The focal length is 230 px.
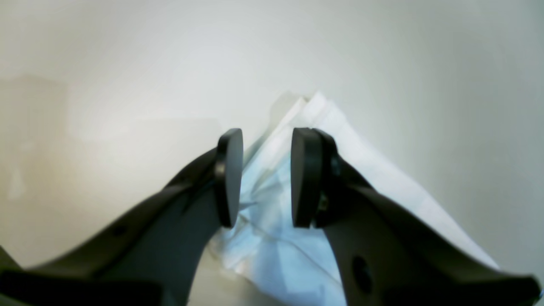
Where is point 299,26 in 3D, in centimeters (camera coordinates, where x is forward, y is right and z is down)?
(18.7, 1.9, -10.4)

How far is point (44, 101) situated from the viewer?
0.15 meters

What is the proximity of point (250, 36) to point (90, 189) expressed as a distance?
156 millimetres

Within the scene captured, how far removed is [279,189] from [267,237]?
0.04m

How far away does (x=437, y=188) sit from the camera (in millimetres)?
220

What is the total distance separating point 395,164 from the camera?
20.8 centimetres

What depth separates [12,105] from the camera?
0.464 feet

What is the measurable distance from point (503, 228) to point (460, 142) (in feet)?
0.35

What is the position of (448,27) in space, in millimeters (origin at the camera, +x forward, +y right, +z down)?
(223, 168, -125)

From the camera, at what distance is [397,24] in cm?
20.9

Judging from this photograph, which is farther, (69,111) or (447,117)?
(447,117)

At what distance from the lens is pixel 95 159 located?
0.498ft

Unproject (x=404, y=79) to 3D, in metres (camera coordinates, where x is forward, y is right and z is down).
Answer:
(0.212, 0.118, -0.070)

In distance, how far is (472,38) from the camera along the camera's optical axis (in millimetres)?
231

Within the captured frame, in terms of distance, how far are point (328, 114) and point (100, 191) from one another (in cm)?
17.4

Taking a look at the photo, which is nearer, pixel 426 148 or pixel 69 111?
pixel 69 111

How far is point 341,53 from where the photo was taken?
0.640ft

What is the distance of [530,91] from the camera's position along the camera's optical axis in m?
0.25

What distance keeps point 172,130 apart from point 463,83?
0.28m

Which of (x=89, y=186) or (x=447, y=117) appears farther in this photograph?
(x=447, y=117)

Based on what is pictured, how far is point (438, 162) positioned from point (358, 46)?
0.13m
